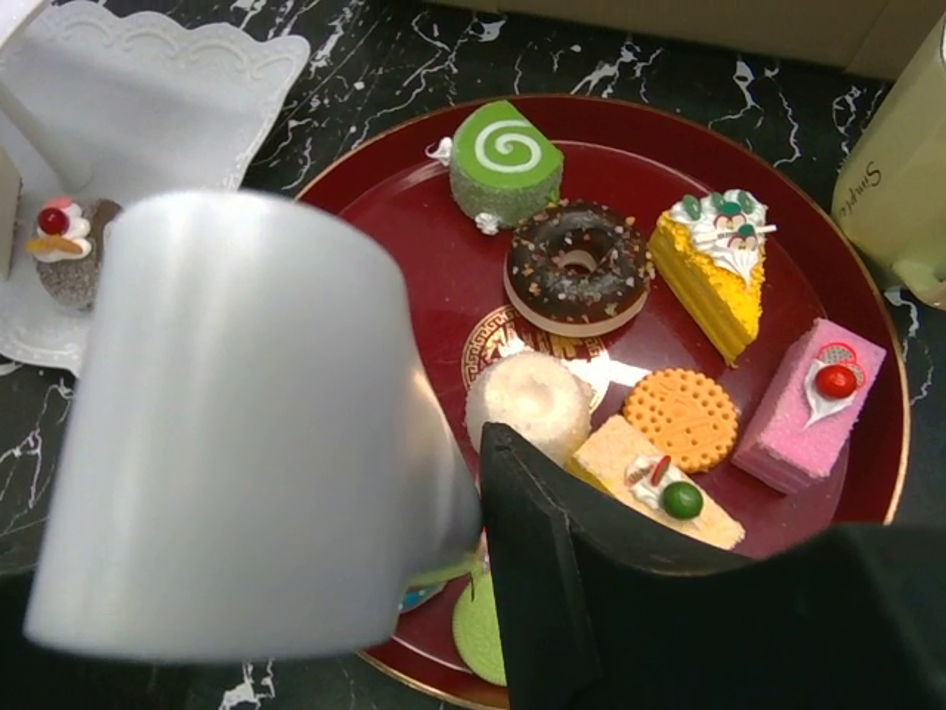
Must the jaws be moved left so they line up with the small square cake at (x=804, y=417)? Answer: no
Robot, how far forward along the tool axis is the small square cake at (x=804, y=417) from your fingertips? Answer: about 2.3in
